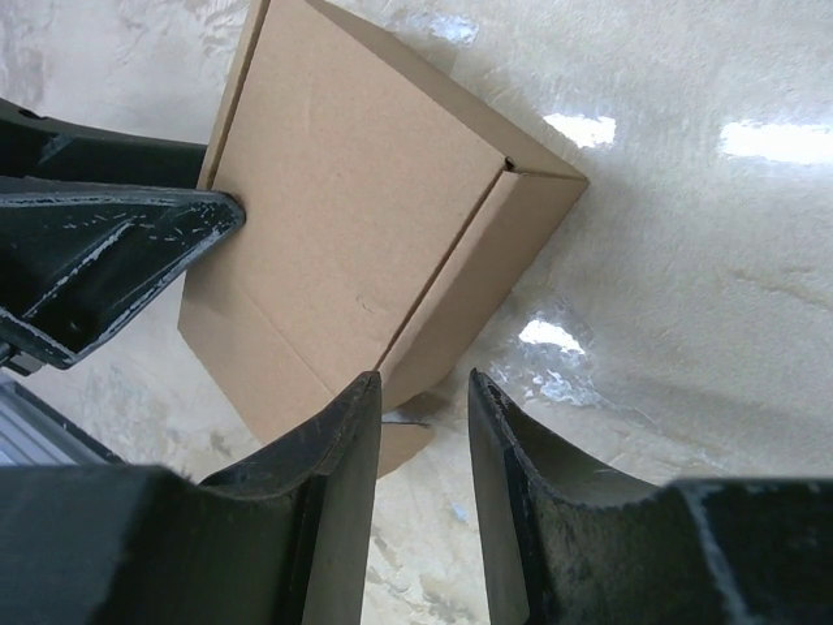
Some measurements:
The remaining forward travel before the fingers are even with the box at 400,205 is 3.7cm.
